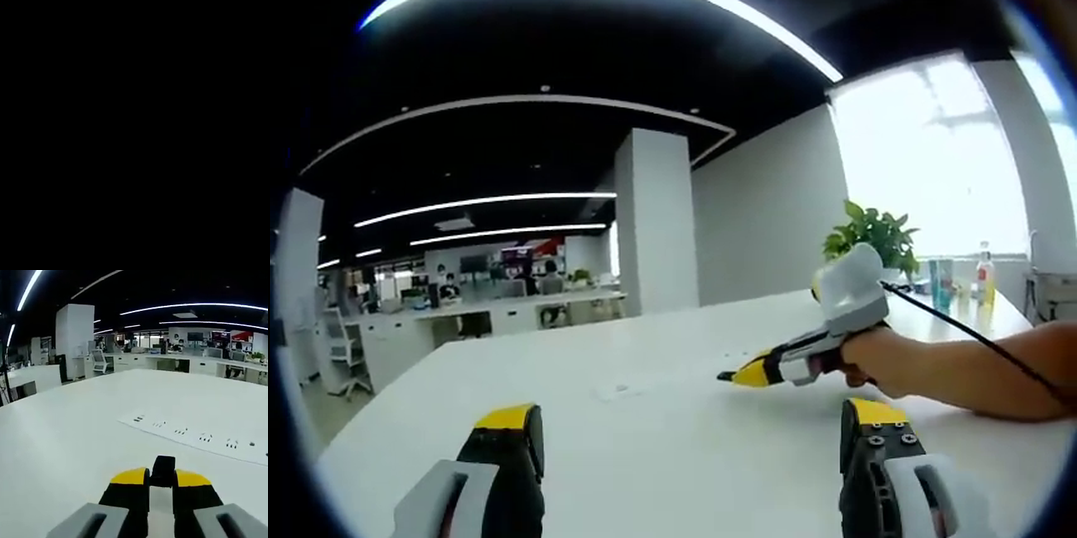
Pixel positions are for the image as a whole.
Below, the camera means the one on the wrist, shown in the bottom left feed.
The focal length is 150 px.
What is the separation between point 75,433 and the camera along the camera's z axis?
0.840ft

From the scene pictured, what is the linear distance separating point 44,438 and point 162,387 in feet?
1.288

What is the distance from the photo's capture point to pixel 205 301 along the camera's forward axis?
3.286 meters

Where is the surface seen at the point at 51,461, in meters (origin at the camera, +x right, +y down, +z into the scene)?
(-0.123, 0.079, 0.185)

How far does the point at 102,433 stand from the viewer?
0.827ft

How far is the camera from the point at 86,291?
3235 mm

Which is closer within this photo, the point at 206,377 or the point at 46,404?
the point at 46,404

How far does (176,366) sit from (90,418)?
289.4 centimetres

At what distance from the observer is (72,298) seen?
336.2 cm

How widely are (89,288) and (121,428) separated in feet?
14.037

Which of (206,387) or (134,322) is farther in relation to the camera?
(134,322)

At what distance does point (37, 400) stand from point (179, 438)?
485mm

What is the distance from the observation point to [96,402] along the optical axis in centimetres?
39.9

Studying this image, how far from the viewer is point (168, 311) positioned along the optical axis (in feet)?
14.611

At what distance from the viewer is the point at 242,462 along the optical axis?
0.148 m

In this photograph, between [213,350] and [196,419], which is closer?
[196,419]

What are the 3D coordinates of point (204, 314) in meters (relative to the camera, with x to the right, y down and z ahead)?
(2.236, -3.090, 4.069)
